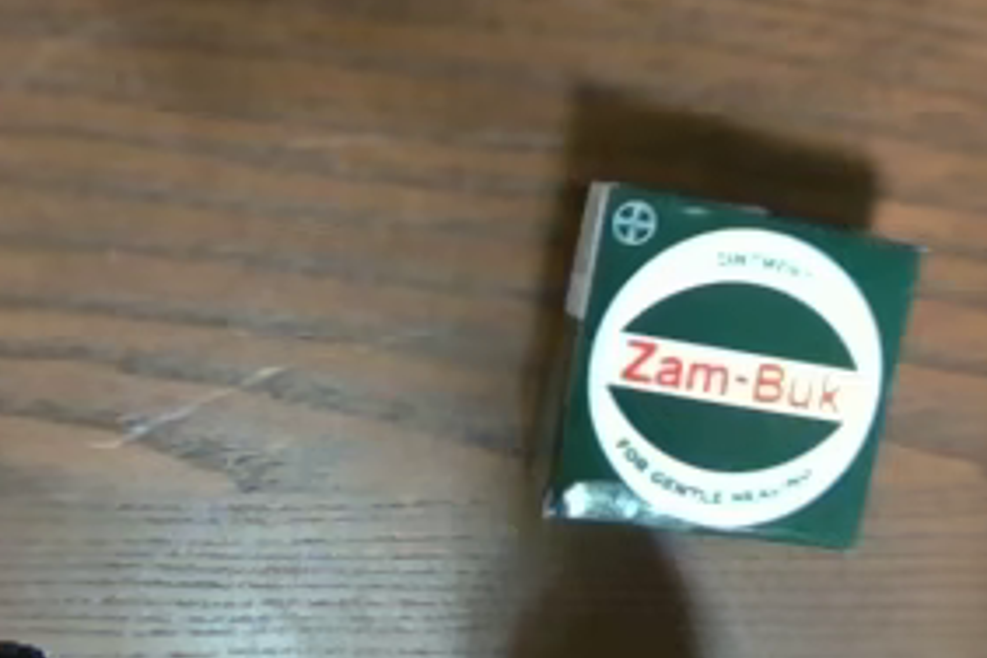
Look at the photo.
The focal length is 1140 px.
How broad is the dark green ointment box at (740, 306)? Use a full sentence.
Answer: A grasp on the dark green ointment box at (740, 306) requires a jaw opening of about 6.1 centimetres.
